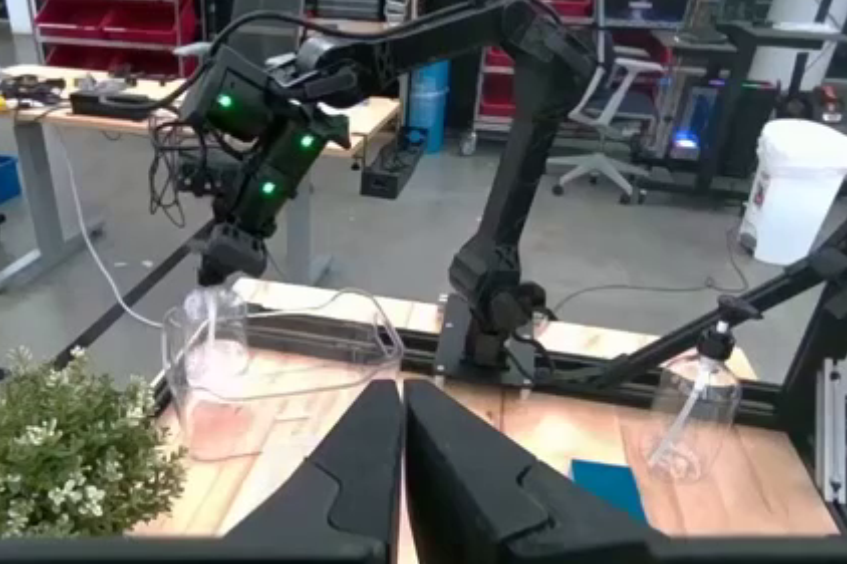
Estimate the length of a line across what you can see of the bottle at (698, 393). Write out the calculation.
Physical size: about 20.8 cm
Edges: (672, 480), (728, 295)
Size in pixels = sqrt((728 - 672)^2 + (480 - 295)^2) = 193 px
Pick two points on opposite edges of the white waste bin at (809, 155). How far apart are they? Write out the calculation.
Physical size: about 67.9 cm
Edges: (757, 259), (824, 125)
Size in pixels = sqrt((824 - 757)^2 + (259 - 125)^2) = 150 px
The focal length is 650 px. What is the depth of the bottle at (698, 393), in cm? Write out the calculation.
Depth = focal length * physical size / size in pixels = 650 * 20.8 / 193 = 70.1 cm
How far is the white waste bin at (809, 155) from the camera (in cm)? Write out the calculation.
Depth = focal length * physical size / size in pixels = 650 * 67.9 / 150 = 294.2 cm
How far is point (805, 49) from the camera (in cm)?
334.9
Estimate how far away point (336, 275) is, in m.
2.872
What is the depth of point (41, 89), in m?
2.417
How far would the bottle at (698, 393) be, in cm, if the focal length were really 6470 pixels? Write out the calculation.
Depth = focal length * physical size / size in pixels = 6470 * 20.8 / 193 = 697.3 cm
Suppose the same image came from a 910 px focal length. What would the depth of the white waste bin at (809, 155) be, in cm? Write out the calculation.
Depth = focal length * physical size / size in pixels = 910 * 67.9 / 150 = 411.9 cm
